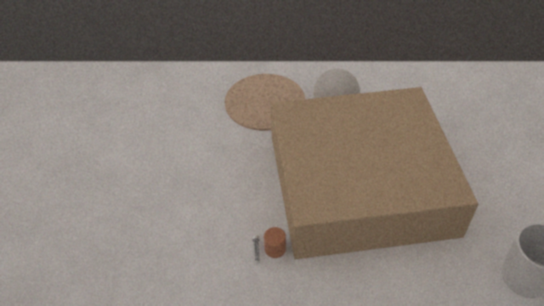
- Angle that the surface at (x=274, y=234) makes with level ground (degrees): 0 deg
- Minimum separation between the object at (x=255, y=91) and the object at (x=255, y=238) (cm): 15.4cm
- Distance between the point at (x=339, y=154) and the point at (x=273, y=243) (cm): 11.3cm
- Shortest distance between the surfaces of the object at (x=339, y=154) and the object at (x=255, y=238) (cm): 3.1cm
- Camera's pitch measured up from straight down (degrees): 42 deg
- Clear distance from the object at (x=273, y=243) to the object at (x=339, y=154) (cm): 0.6cm
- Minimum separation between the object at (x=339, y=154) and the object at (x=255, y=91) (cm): 1.3cm
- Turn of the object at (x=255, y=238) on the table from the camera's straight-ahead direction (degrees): 4 deg
